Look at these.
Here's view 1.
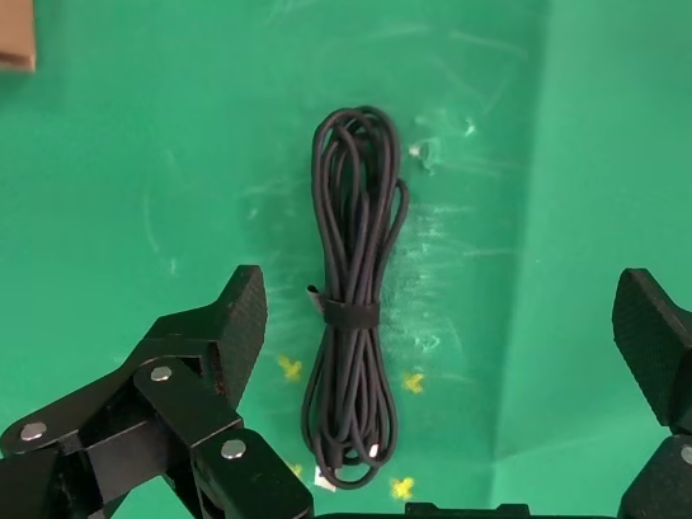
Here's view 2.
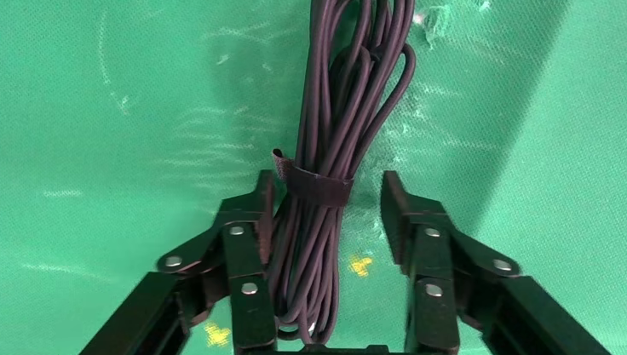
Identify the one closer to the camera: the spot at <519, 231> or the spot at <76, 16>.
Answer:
The spot at <76, 16>
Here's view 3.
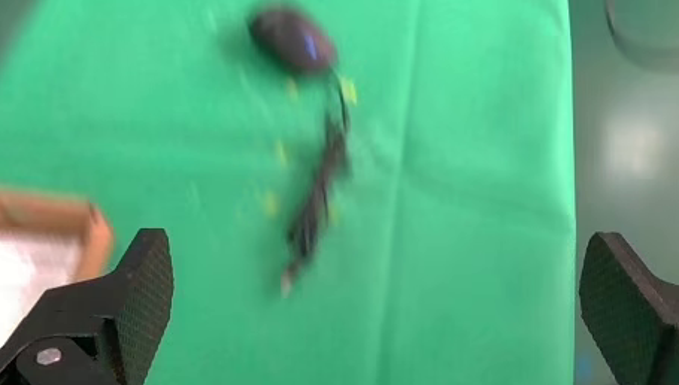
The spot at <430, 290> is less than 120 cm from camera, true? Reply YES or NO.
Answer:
YES
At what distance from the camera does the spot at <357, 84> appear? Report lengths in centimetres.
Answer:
65 cm
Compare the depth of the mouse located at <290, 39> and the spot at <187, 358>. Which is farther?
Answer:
The mouse located at <290, 39>
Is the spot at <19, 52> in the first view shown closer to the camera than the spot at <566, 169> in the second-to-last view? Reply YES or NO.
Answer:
NO
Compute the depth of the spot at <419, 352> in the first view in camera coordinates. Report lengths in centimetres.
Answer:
28 cm
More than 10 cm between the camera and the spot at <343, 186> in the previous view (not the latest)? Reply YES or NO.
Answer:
YES
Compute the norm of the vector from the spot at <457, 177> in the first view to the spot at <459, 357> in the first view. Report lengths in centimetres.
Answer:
9 cm
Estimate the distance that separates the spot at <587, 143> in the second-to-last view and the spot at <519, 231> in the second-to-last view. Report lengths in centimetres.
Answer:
5 cm
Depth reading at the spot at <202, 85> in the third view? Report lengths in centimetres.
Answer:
64 cm
